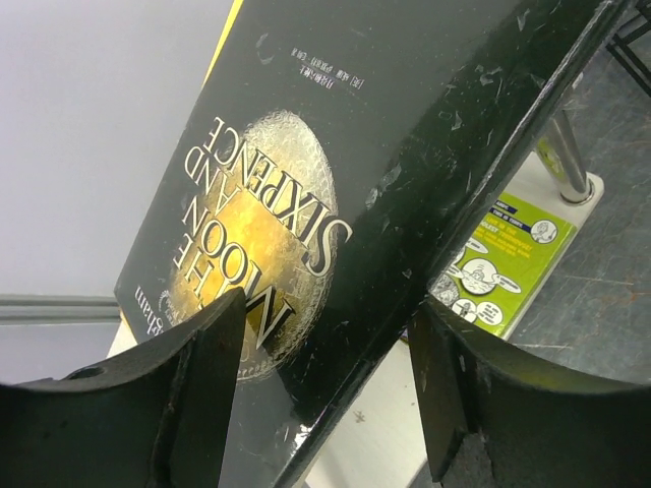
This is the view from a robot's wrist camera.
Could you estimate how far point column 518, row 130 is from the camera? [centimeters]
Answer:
~10.1 cm
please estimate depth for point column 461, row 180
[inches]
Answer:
~4.2 in
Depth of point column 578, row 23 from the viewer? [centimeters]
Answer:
~9.4 cm
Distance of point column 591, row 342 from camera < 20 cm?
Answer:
No
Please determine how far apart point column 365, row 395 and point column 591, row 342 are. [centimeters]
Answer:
~26.1 cm
